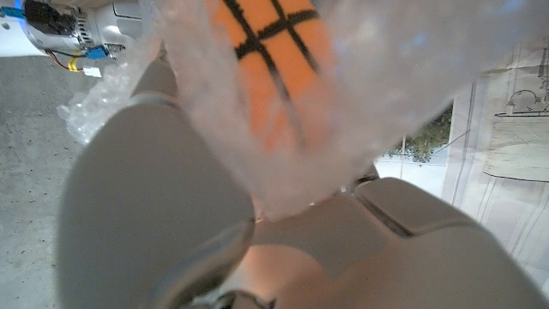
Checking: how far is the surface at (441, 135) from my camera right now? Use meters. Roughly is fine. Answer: 0.39 m, roughly.
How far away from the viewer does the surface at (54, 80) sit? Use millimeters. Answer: 1223 mm.
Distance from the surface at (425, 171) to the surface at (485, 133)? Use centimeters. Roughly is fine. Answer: 11 cm or so.
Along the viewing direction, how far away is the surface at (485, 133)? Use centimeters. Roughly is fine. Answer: Roughly 35 cm.
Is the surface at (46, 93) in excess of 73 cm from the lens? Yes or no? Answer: yes
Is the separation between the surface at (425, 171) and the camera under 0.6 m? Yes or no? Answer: yes
